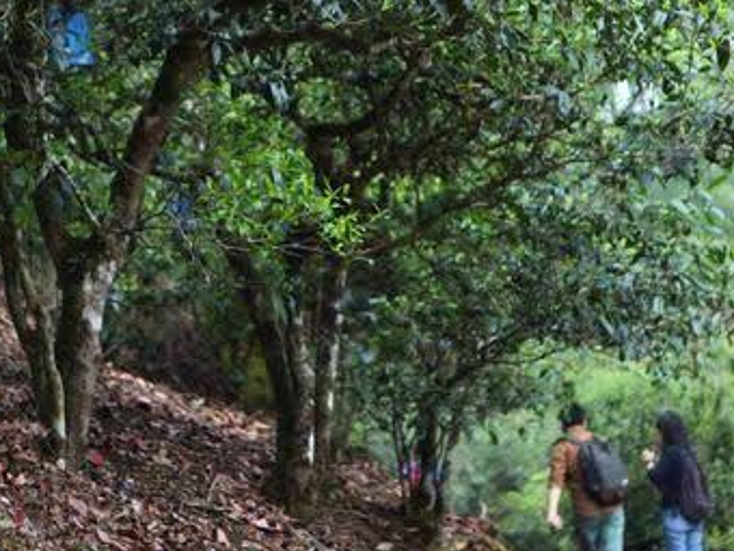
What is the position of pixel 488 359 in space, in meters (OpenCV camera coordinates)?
(0.86, 0.59, 10.01)

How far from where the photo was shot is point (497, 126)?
24.8 ft

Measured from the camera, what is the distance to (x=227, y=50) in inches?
255

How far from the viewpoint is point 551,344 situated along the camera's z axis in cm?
1061

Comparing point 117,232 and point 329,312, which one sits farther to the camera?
point 329,312

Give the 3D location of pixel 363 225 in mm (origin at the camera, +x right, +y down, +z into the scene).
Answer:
(-18, -266, 7550)

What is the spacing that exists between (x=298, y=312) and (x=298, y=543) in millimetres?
1401

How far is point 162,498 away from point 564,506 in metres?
11.5

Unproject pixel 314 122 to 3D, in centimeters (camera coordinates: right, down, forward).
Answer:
(-33, -94, 864)

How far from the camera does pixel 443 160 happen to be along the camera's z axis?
326 inches

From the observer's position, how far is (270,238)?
6.39 metres

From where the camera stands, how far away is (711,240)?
9054 millimetres

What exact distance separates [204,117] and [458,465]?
13.1 metres

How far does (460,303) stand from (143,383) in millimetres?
3896

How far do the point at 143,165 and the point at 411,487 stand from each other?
475 centimetres

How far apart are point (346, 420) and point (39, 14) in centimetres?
520

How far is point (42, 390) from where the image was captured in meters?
6.80

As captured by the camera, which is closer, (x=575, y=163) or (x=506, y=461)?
(x=575, y=163)

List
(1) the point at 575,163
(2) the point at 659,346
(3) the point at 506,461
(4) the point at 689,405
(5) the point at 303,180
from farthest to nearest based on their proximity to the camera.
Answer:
(3) the point at 506,461 > (4) the point at 689,405 > (2) the point at 659,346 > (1) the point at 575,163 > (5) the point at 303,180

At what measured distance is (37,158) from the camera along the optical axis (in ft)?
20.8

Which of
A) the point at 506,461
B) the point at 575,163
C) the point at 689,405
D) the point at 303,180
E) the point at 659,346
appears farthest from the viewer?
the point at 506,461

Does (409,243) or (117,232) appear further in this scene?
(409,243)

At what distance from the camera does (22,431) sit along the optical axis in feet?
23.4
